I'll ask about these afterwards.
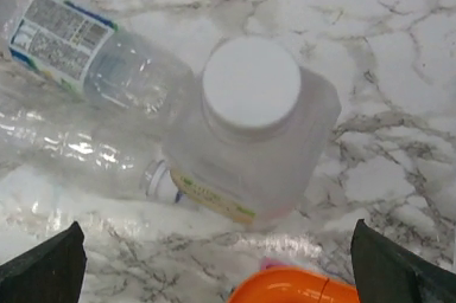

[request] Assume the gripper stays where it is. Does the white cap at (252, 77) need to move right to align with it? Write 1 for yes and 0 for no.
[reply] 0
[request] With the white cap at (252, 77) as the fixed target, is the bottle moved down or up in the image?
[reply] Up.
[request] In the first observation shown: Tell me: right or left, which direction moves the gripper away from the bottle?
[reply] Left.
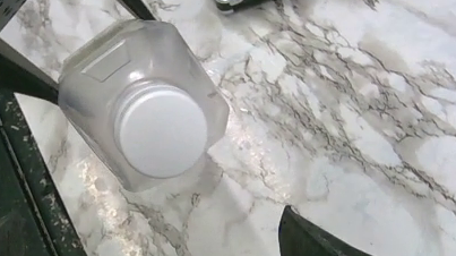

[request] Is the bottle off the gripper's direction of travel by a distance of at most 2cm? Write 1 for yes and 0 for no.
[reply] 1
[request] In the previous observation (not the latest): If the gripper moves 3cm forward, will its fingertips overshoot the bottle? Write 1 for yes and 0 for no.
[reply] 0
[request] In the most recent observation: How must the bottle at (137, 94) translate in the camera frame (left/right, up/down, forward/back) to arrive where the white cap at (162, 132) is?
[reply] 1.0cm right / 1.6cm down / 0.1cm forward.
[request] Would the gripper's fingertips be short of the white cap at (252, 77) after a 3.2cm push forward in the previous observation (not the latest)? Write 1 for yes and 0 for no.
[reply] 1
